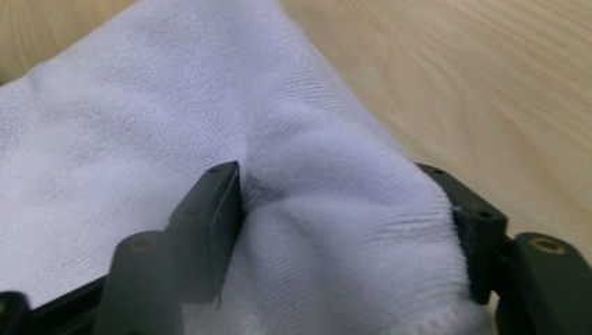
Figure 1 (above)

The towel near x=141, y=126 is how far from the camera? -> Around 0.132 m
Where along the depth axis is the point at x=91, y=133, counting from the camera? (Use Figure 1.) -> Around 0.134 m
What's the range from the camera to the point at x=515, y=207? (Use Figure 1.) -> Around 0.100 m
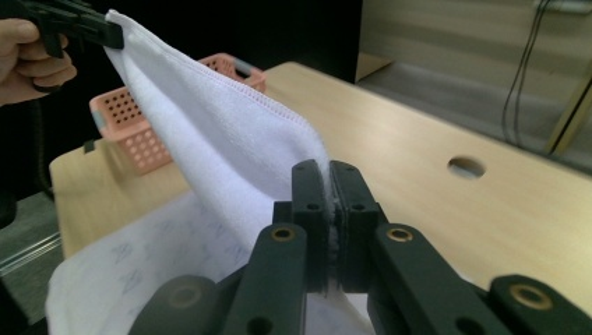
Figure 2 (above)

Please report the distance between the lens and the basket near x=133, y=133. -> Around 0.472 m
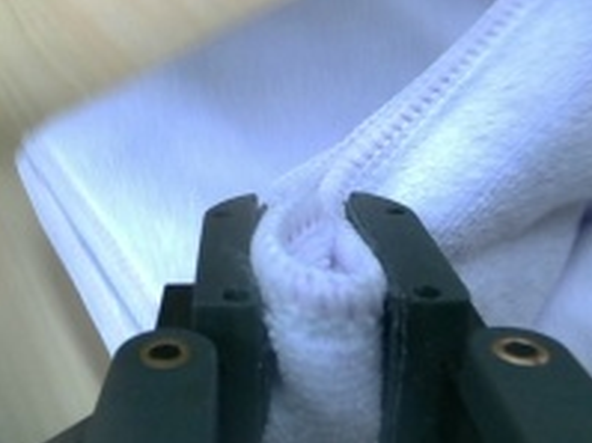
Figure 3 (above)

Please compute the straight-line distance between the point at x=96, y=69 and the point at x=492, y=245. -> Around 0.198 m
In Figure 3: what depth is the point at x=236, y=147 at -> Around 0.215 m
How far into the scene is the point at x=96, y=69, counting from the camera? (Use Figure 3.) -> Around 0.270 m
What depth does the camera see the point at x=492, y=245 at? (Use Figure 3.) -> Around 0.133 m
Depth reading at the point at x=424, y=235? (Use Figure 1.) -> Around 0.071 m
